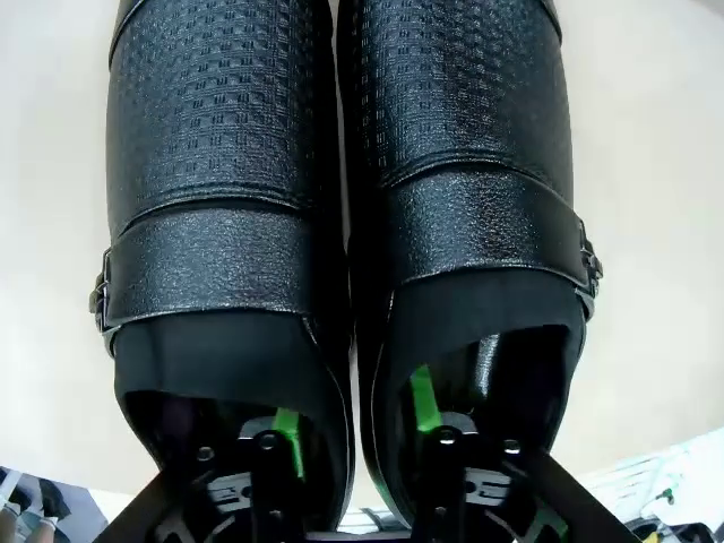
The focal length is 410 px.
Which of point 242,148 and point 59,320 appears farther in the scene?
point 59,320

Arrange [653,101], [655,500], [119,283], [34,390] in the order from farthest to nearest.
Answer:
[655,500] > [34,390] > [653,101] > [119,283]

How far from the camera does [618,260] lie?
0.621 ft

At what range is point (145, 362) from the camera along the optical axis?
3.29 inches

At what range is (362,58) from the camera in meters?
0.106

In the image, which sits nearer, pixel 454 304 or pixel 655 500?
pixel 454 304

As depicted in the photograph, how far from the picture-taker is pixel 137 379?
0.084 meters

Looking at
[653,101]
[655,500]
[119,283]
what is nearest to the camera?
[119,283]

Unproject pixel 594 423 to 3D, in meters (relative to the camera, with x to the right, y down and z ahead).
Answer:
(0.158, 0.099, 0.235)

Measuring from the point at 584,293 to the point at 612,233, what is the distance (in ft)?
0.359

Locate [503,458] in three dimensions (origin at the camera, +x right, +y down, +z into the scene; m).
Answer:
(0.036, 0.046, 0.092)

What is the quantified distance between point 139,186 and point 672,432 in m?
0.393

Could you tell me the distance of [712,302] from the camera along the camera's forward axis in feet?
0.690

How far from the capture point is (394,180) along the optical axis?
101 millimetres

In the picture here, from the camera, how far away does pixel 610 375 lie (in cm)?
22.0

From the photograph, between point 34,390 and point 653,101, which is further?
point 34,390

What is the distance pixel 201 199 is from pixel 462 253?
0.062 meters

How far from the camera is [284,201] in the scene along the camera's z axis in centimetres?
9.6

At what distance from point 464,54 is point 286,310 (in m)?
0.081

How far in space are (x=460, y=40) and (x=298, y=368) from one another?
95mm

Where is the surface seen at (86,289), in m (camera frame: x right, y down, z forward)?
(-0.134, 0.006, 0.168)

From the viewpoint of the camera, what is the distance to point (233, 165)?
9.2 centimetres

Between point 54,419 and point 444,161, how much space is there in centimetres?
26.5
